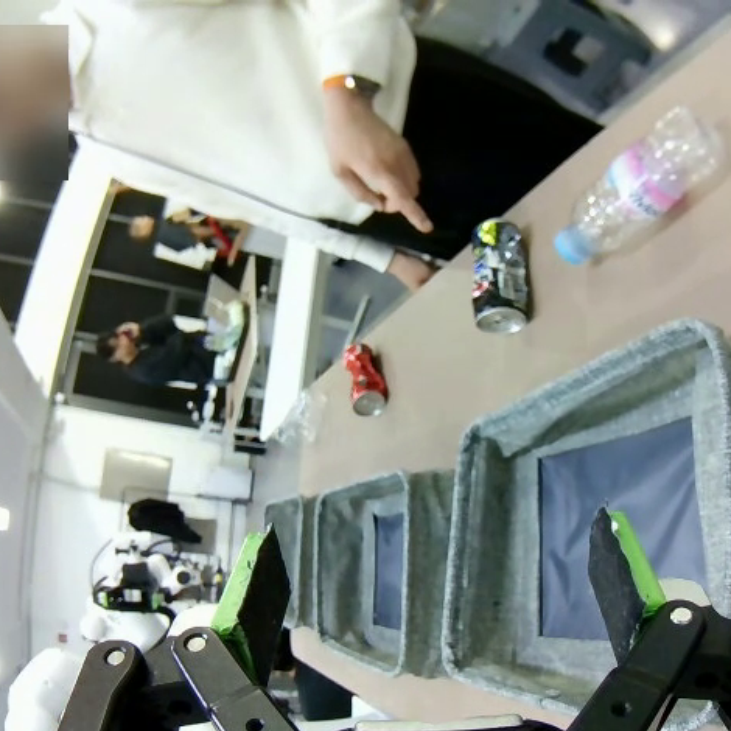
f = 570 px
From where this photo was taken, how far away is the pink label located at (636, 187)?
The camera is 376 mm from the pink label located at (636, 187).
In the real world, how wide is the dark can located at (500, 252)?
54 mm or so.
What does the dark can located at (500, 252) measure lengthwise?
Maybe 117 mm.
